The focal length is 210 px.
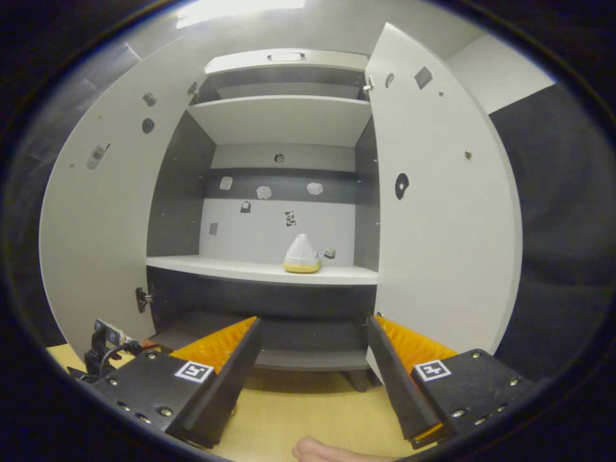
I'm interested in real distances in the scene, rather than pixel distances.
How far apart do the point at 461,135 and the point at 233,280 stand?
2.123ft

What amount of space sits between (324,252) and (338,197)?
0.199 m

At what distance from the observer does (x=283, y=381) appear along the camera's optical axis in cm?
35.7

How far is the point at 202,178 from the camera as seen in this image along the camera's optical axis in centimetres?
58.4

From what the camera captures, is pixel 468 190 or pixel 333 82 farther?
pixel 333 82

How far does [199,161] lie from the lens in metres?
0.548

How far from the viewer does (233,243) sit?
611mm

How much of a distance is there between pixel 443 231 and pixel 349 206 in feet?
1.526

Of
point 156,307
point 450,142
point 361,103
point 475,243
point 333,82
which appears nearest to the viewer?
point 475,243

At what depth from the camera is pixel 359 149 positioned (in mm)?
580

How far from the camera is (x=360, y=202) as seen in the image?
1.825ft

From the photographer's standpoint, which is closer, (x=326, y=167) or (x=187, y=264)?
(x=187, y=264)

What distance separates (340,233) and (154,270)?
0.519 meters

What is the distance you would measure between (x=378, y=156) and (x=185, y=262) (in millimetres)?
458

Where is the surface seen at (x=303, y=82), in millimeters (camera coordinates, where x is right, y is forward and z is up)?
(-21, 485, 532)

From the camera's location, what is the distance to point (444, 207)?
16.7 centimetres

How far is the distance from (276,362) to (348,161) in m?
0.674

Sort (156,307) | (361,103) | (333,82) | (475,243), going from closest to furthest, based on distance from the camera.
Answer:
(475,243) < (156,307) < (361,103) < (333,82)

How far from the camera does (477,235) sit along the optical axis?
0.396ft

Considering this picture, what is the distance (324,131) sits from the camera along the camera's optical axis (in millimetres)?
563

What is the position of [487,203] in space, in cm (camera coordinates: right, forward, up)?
(13.5, 10.9, 2.5)

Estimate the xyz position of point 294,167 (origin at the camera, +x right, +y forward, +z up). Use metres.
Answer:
(-0.046, 0.638, 0.233)
